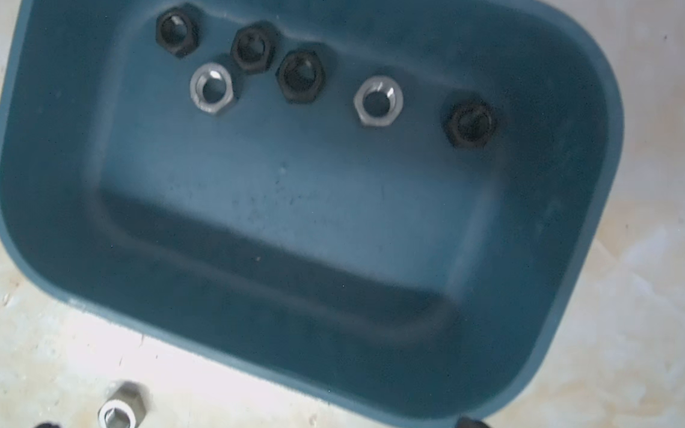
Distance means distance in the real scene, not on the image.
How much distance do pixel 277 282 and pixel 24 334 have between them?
16.6 centimetres

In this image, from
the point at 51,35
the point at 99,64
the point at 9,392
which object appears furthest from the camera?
the point at 9,392

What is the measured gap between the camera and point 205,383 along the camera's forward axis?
23.9cm

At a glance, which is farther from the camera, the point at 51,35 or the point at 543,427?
the point at 543,427

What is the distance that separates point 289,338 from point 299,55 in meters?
0.136

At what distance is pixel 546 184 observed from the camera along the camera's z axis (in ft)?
0.662

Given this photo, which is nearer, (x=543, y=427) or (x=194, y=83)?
(x=194, y=83)

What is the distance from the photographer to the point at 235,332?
0.194 meters

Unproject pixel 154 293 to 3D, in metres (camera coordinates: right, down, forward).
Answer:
(-0.099, 0.039, 0.199)

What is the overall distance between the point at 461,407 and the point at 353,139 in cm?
12.9

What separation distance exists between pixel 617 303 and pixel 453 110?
5.13 inches

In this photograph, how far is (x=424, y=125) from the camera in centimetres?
23.0

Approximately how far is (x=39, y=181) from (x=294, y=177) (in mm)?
132

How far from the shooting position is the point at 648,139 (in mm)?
241

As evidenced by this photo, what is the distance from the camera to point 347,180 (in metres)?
0.230

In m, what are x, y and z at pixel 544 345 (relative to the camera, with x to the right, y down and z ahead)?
(0.079, 0.049, 0.186)

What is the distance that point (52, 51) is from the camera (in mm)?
162

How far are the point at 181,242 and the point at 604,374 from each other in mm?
242

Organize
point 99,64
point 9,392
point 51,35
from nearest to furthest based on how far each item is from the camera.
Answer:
point 51,35, point 99,64, point 9,392

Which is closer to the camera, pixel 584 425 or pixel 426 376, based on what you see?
pixel 426 376

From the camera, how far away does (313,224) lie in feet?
0.761

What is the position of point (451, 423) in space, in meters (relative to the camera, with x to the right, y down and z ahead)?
(0.043, 0.081, 0.184)

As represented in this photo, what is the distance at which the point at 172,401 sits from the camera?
0.239 metres
